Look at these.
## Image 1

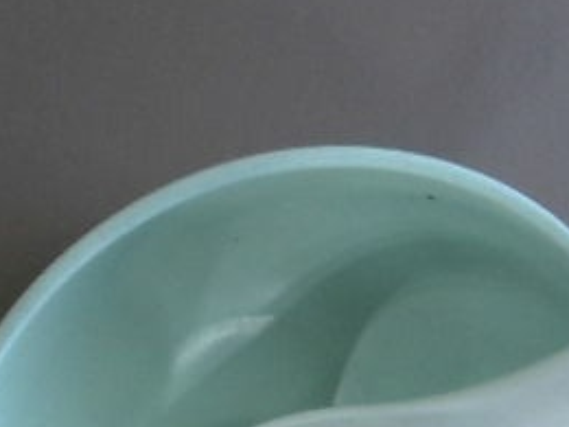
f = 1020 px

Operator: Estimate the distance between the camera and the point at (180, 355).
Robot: About 20.4 cm.
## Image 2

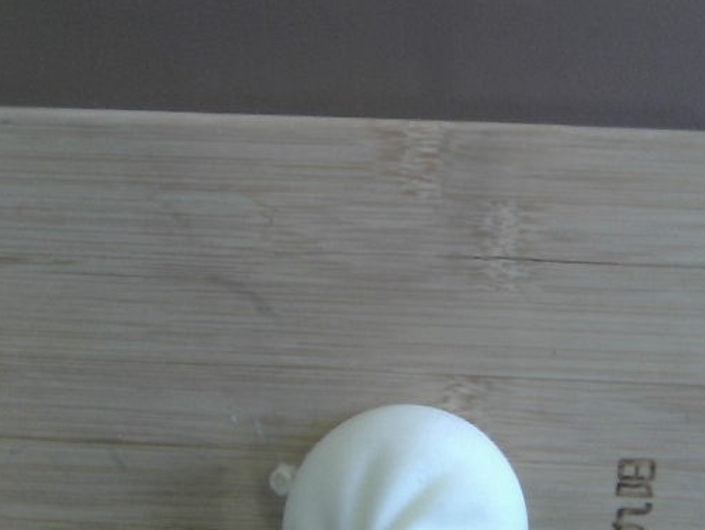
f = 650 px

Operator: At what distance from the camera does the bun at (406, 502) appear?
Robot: The camera is 14.1 cm from the bun at (406, 502).
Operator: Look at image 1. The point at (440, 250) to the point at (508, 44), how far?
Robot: That's roughly 5.5 cm.
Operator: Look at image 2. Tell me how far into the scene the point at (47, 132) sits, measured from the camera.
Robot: Close to 16.7 cm.
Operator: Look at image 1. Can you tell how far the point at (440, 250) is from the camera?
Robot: Maybe 20.0 cm.
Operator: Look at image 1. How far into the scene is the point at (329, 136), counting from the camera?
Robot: 22.2 cm, roughly.
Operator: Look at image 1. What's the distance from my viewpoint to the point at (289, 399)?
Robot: It's 21.5 cm away.
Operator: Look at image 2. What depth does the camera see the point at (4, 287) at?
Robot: Around 17.2 cm.
